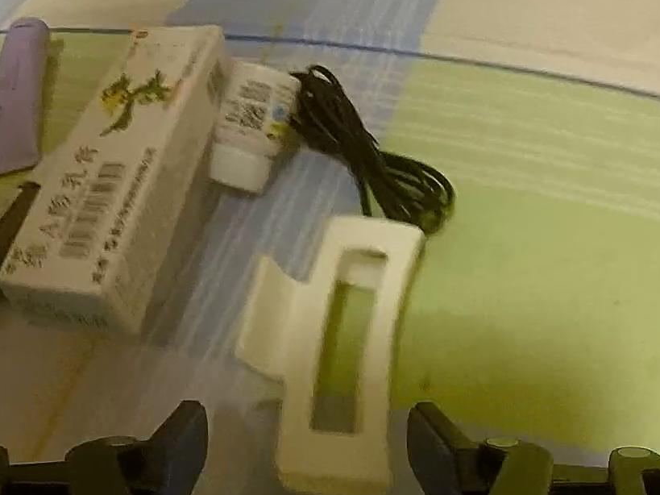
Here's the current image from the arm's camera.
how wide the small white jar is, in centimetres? roughly 3.0 centimeters
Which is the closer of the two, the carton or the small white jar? the carton
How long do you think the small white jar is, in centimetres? roughly 5.1 centimeters
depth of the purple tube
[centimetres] roughly 28.9 centimeters
